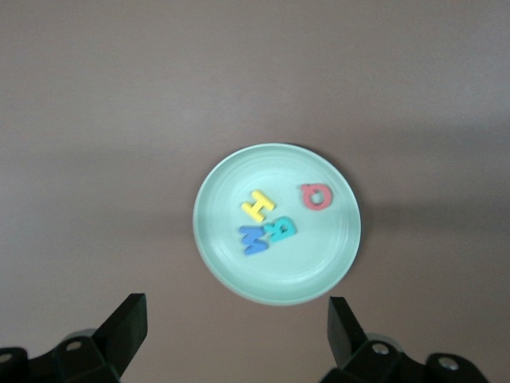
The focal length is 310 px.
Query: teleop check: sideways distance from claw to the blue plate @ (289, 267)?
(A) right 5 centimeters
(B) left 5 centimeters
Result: A
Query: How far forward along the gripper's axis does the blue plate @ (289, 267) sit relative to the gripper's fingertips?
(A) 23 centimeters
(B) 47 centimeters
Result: A
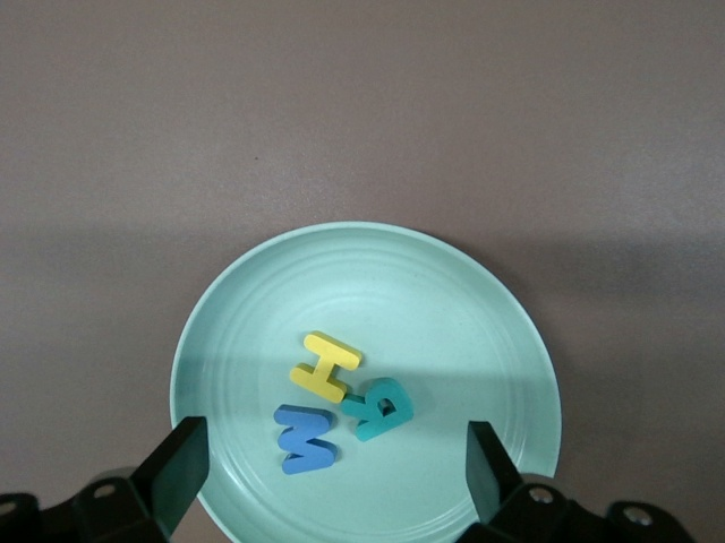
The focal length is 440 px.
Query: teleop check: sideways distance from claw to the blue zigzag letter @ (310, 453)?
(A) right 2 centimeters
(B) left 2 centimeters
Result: B
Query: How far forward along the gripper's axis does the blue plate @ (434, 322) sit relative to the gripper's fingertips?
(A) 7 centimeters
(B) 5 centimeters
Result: A
